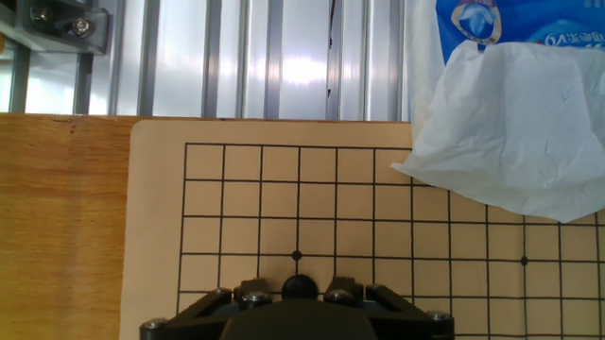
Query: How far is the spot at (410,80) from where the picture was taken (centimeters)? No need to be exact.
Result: 27 cm.
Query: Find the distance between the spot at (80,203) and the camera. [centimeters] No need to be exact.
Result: 27 cm.
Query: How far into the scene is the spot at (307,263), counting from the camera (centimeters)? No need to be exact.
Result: 27 cm.
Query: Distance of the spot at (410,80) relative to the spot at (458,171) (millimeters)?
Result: 68 mm.
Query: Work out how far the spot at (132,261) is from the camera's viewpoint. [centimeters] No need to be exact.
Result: 27 cm.
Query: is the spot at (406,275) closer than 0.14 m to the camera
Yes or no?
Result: No.
